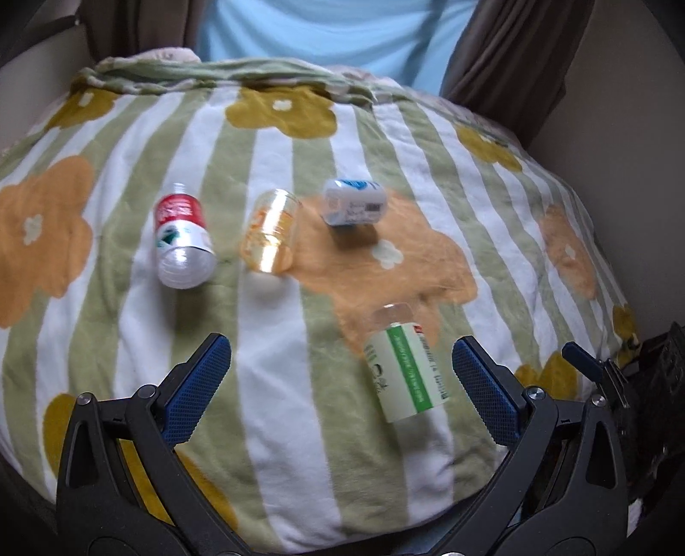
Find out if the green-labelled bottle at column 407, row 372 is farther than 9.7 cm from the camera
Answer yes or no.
yes
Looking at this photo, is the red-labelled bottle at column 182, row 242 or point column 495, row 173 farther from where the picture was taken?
Point column 495, row 173 is the more distant one.
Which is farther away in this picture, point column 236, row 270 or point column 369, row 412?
Point column 236, row 270 is deeper.
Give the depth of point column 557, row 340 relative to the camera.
About 33.7 cm.
